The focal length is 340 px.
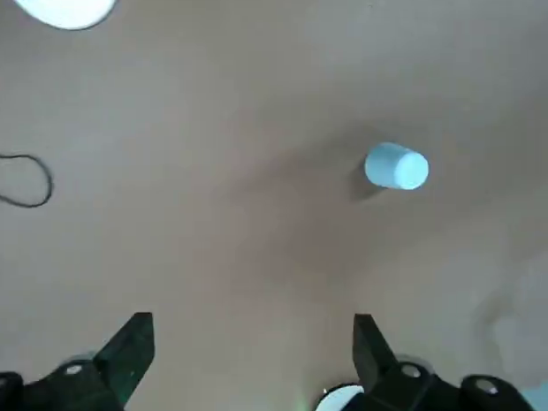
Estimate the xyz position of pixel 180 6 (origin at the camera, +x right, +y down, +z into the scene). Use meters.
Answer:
(-0.132, -0.281, 0.484)

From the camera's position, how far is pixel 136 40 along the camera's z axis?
48.4cm

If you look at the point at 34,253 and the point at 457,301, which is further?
the point at 457,301

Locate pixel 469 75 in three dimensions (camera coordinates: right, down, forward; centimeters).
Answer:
(33.6, -22.3, 58.6)

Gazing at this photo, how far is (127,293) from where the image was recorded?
22.49 inches

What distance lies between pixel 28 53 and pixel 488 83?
0.720 metres

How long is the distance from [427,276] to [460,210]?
0.463 feet

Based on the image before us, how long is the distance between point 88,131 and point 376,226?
49.8cm

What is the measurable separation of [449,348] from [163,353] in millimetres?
589

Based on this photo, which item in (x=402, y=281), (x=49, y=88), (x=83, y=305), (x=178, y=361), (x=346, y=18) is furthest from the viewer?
(x=402, y=281)

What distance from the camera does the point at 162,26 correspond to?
486 mm

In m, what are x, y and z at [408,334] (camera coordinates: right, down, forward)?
(0.277, 0.265, 0.697)

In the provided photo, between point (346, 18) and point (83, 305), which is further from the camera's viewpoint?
point (83, 305)

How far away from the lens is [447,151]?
61.3 centimetres

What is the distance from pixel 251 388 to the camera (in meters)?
0.662

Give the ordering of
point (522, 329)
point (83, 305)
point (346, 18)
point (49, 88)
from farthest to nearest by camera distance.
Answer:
point (522, 329) > point (83, 305) > point (346, 18) > point (49, 88)

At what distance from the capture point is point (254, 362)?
0.649m

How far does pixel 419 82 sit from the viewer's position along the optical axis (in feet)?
1.880

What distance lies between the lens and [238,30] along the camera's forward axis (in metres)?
0.505

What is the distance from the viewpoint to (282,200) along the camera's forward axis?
0.580 meters

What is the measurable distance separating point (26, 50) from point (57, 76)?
0.047 m

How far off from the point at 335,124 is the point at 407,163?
13.1cm

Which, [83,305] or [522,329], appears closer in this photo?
[83,305]
